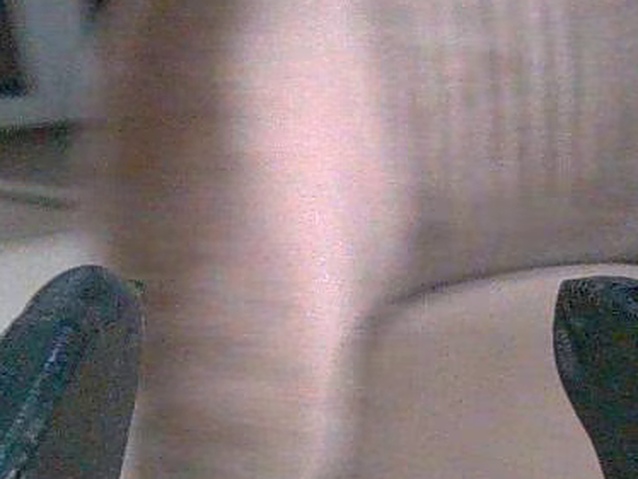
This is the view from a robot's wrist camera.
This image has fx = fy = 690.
The sofa @ (x=435, y=99) is at a depth of 55.9 cm.
The spot at (x=116, y=336) is at a depth of 8.6 cm.
The image puts the spot at (x=449, y=430) at a depth of 52.4 cm.
Measured in 3D, the distance from the spot at (x=372, y=430) to the sofa @ (x=435, y=99) is 26.3 cm.
distance from the spot at (x=555, y=263) to the spot at (x=376, y=304) is roughly 21.7 cm
